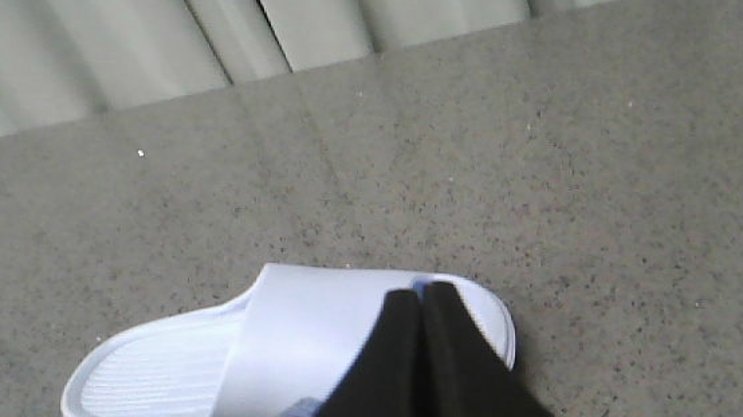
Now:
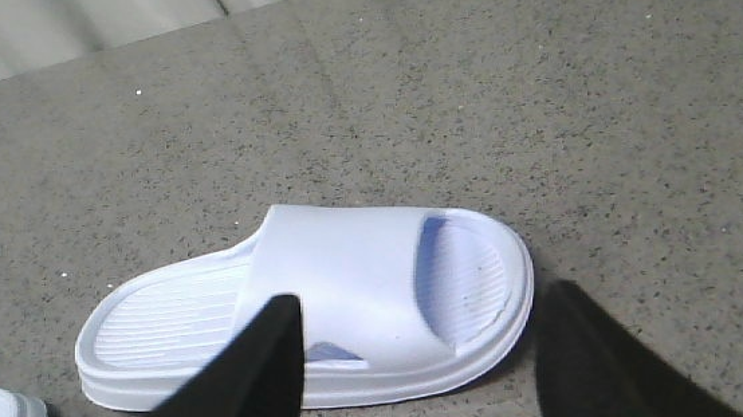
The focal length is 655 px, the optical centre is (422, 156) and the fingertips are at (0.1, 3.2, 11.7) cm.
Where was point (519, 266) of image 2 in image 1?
[502, 331]
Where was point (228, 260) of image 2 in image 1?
[219, 316]
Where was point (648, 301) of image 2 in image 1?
[624, 369]
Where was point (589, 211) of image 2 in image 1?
[570, 281]
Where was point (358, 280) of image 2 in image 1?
[346, 338]
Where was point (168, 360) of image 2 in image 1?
[154, 412]
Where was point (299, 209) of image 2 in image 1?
[292, 269]
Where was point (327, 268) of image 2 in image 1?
[317, 326]
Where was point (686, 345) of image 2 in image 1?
[658, 412]
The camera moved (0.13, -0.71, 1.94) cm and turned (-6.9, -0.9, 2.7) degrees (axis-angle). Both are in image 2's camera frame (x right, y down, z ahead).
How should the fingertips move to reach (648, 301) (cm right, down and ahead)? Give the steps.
Same point in image 1: (624, 369)
Lens distortion: small
Corrected for the turn = (624, 369) rotated by (6.9, 0.9, -2.7) degrees = (637, 276)
Parallax in y = 276 − 301 = -25 px
Pixels from centre = 276 − 156 = 120 px
Depth = (focal length × move down − pixels from centre × move ahead) ÷ parallax = (655 × (-0.71) − 120 × 1.94) ÷ (-25) = (-465.05 − 232.8) ÷ (-25) = -697.85 ÷ (-25) = 27.9 cm
Right of the camera = (x − centre x) × depth ÷ focal length = (648 − 422) × 27.9 ÷ 655 = 9.6 cm
Down from the camera = (y − centre y) × depth ÷ focal length = (301 − 156) × 27.9 ÷ 655 = 6.2 cm
Offset = (right, down, depth) − fingertips = (9.6, 6.2, 27.9) − (0.1, 3.2, 11.7) = (9.5, 3.0, 16.2) cm
Would the fingertips close on that exact spot? no
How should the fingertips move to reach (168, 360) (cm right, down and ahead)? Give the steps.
Same point in image 1: (154, 412)
Lens distortion: small
Corrected for the turn = (154, 412) rotated by (6.9, 0.9, -2.7) degrees = (186, 335)
Parallax in y = 335 − 360 = -25 px
Pixels from centre = 335 − 156 = 179 px
Depth = (focal length × move down − pixels from centre × move ahead) ÷ parallax = (655 × (-0.71) − 179 × 1.94) ÷ (-25) = (-465.05 − 347.26) ÷ (-25) = -812.31 ÷ (-25) = 32.5 cm
Right of the camera ≈ -12.5 cm
Down from the camera ≈ 10.0 cm
Offset = (right, down, depth) − fingertips = (-12.5, 10.0, 32.5) − (0.1, 3.2, 11.7) = (-12.6, 6.8, 20.8) cm
Would the fingertips close on that exact spot? no
